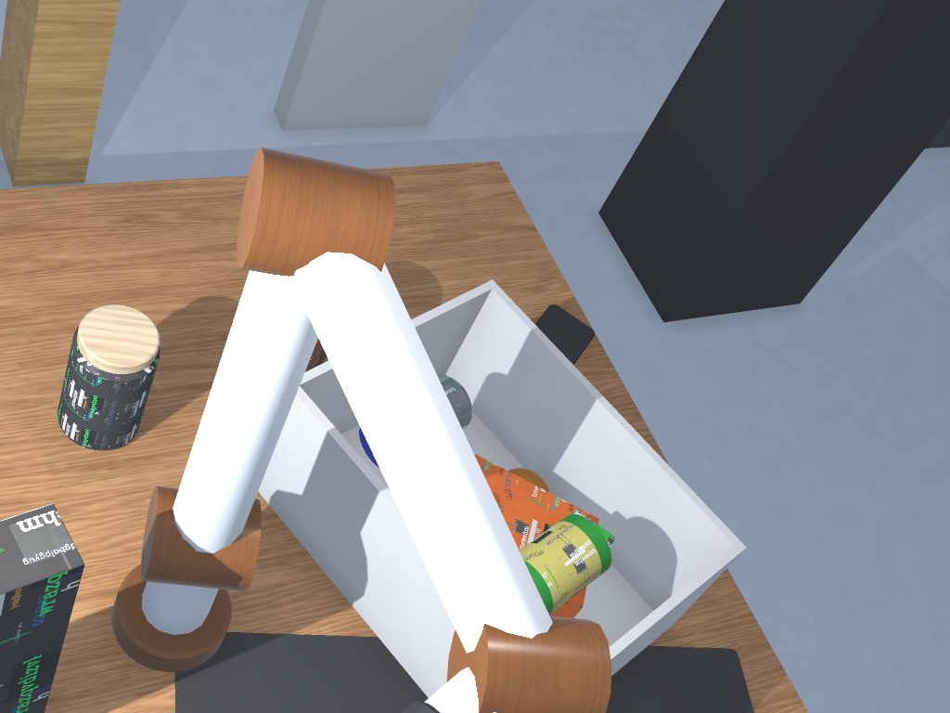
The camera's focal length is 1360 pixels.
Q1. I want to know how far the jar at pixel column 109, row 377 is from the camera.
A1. roughly 1.3 m

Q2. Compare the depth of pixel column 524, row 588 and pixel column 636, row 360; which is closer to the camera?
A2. pixel column 524, row 588

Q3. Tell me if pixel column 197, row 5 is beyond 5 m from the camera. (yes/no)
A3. no

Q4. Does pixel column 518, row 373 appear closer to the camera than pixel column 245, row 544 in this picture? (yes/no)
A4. no

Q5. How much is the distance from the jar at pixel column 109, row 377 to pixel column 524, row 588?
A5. roughly 0.6 m

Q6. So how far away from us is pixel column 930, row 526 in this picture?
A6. roughly 3.0 m

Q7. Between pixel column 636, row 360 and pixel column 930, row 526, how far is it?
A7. roughly 0.8 m

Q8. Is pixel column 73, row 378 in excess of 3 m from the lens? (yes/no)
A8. no

